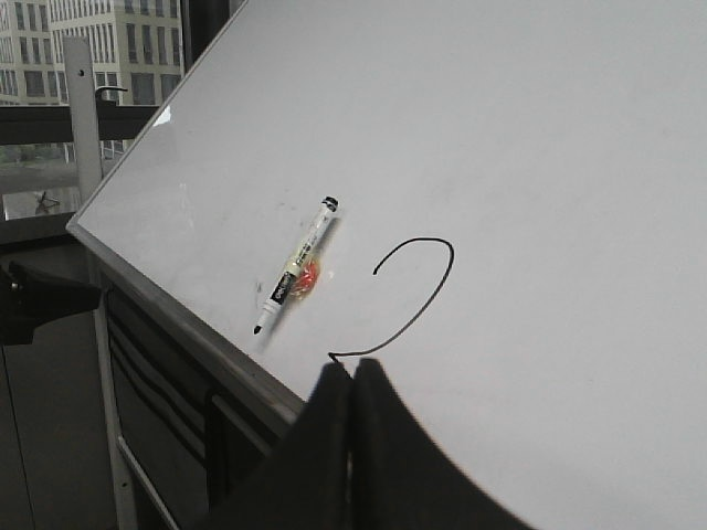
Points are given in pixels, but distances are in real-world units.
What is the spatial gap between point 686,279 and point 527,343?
92 mm

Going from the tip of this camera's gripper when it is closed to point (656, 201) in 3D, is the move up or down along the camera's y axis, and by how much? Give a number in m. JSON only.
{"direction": "up", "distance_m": 0.063}

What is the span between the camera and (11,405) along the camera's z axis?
40.84 inches

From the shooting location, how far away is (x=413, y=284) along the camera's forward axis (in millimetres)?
407

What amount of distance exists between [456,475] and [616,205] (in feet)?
1.037

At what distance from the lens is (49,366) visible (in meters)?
1.048

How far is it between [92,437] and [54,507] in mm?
175

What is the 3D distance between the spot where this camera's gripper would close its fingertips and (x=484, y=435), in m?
0.224

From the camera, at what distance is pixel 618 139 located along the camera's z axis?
0.369 meters

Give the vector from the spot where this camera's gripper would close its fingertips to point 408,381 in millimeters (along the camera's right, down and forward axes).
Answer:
(33, 55, 249)

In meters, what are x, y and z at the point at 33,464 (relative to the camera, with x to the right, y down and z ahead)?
(-0.650, 0.423, 1.093)

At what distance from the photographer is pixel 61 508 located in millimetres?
1151

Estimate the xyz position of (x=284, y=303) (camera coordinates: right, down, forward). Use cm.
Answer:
(-6.6, 4.5, 48.4)

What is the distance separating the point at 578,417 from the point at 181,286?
0.442 metres

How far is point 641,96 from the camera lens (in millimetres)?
376

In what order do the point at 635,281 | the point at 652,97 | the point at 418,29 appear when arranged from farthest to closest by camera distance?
the point at 418,29 → the point at 652,97 → the point at 635,281

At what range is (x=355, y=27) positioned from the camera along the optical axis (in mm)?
670

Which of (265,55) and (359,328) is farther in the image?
(265,55)

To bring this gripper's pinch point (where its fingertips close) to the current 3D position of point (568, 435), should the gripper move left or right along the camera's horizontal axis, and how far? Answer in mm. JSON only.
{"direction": "right", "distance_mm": 111}

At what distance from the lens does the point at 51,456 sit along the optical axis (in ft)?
3.626

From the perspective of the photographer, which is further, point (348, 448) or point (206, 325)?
point (206, 325)

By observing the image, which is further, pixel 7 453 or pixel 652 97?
pixel 7 453

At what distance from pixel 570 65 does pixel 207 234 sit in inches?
16.30

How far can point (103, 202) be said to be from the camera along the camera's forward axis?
2.829ft

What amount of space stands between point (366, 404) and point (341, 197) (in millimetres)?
431

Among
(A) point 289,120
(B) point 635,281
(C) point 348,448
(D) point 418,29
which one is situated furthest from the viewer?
(A) point 289,120

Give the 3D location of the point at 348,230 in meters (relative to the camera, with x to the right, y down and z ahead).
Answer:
(-0.008, -0.021, 0.484)
